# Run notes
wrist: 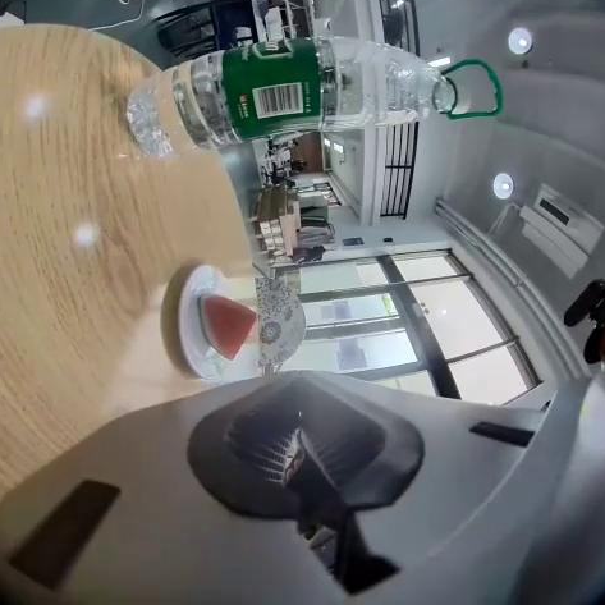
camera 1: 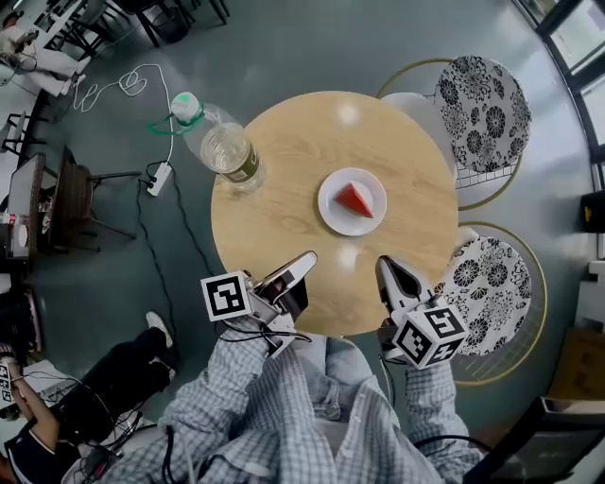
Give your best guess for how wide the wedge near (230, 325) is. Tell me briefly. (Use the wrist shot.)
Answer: I'd estimate 0.069 m.
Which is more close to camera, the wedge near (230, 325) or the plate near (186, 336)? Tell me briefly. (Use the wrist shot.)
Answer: That's the plate.
